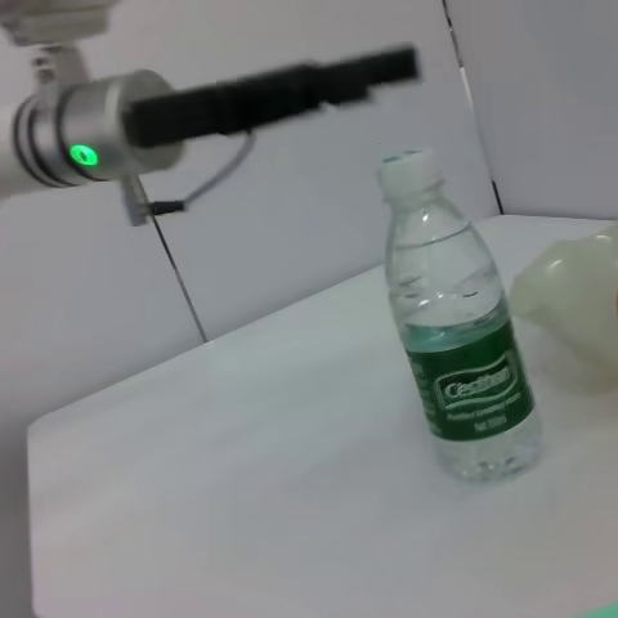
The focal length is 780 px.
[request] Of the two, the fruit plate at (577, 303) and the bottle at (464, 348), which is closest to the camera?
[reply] the bottle
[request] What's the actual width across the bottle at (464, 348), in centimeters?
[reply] 5.9 cm
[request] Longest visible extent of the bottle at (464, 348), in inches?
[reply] 6.9 in
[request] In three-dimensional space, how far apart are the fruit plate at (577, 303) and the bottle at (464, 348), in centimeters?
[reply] 18.8 cm
